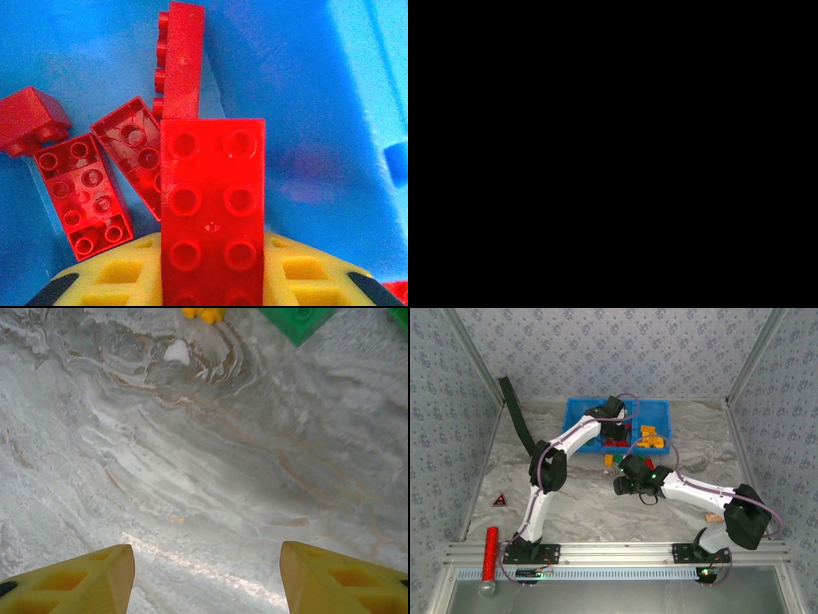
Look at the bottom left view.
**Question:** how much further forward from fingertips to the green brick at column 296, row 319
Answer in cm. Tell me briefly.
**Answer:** Close to 10.5cm.

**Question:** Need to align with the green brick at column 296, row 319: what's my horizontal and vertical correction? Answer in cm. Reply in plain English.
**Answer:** 5.6cm right and 8.6cm up to line up with the green brick at column 296, row 319.

